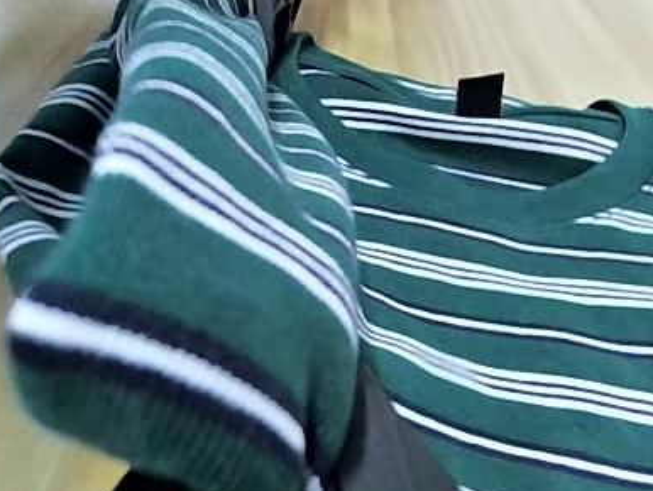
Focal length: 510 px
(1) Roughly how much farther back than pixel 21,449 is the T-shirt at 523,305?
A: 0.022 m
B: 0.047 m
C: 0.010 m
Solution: B
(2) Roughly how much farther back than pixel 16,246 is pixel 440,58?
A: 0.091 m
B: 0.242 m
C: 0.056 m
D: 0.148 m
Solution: D
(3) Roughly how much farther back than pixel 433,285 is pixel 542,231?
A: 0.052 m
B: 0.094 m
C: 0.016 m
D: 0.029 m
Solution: D
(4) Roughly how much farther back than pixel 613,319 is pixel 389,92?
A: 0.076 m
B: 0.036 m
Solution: A
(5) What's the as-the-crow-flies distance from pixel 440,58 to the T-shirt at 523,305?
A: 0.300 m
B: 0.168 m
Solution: B
